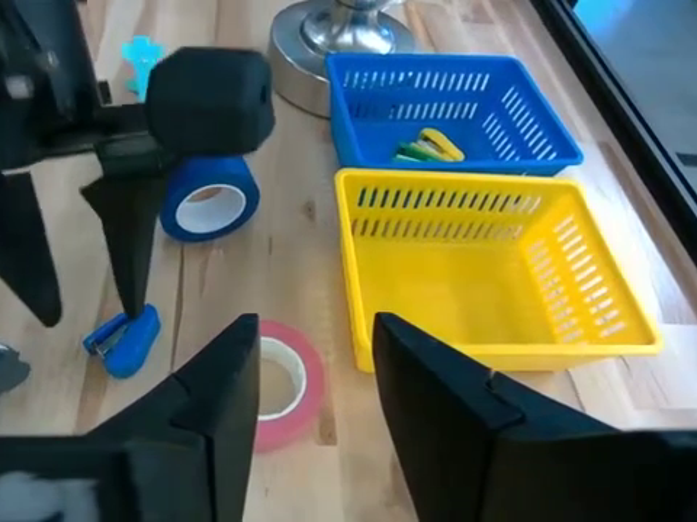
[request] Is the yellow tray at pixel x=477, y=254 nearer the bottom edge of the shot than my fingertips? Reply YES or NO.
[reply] NO.
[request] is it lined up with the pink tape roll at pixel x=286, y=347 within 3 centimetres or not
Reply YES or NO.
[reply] NO
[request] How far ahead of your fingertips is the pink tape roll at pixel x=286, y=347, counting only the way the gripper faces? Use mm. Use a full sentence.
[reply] Measured along the approach axis, the fingertips are short of the pink tape roll at pixel x=286, y=347 by 116 millimetres.
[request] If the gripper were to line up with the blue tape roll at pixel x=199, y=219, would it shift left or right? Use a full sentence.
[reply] With respect to the fingers, the blue tape roll at pixel x=199, y=219 is located on the left.
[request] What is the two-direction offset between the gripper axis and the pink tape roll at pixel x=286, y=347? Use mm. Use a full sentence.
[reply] In the tool frame, pointing the fingers straight at the pink tape roll at pixel x=286, y=347 calls for a shift of 8 millimetres to the left and 71 millimetres down.
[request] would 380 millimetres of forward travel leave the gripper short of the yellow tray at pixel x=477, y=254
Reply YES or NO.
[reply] NO
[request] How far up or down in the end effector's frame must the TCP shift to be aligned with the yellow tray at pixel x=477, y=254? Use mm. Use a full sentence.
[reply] The up/down offset of the yellow tray at pixel x=477, y=254 from the tool axis, in the tool frame, is 52 millimetres down.
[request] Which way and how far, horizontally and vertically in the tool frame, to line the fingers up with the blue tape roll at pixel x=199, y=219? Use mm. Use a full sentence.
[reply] The sideways and vertical offset from the gripper's axis to the blue tape roll at pixel x=199, y=219 is 62 millimetres to the left and 23 millimetres down.
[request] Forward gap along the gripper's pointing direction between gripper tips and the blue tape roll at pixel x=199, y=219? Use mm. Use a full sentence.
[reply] The forward distance from the fingertips along the gripper's axis to the blue tape roll at pixel x=199, y=219 is 186 millimetres.
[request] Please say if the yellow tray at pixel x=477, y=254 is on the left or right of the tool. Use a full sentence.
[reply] Measured against the claw, the yellow tray at pixel x=477, y=254 lies right.
